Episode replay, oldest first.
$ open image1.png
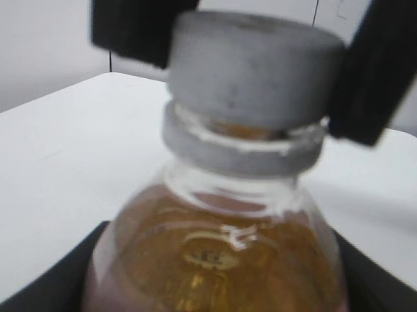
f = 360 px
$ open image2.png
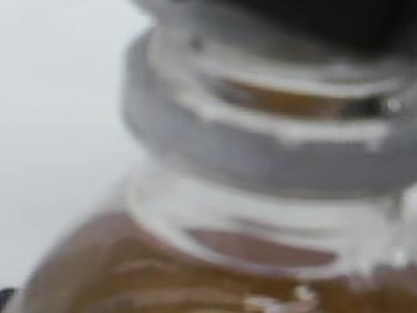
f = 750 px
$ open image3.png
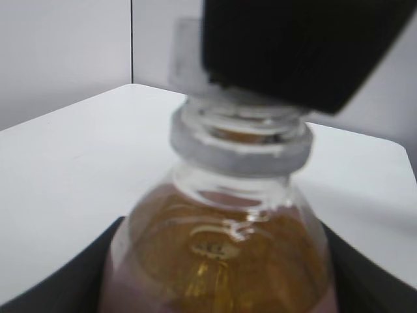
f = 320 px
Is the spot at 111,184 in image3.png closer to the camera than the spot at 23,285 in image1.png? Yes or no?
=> no
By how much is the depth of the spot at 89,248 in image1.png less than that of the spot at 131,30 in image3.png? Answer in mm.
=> 614mm
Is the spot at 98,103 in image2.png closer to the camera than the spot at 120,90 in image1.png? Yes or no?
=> yes
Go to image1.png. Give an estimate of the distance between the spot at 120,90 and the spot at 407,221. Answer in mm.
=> 470mm
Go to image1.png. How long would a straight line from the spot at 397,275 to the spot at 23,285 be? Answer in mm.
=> 285mm
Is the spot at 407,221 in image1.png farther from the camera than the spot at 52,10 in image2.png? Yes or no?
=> no
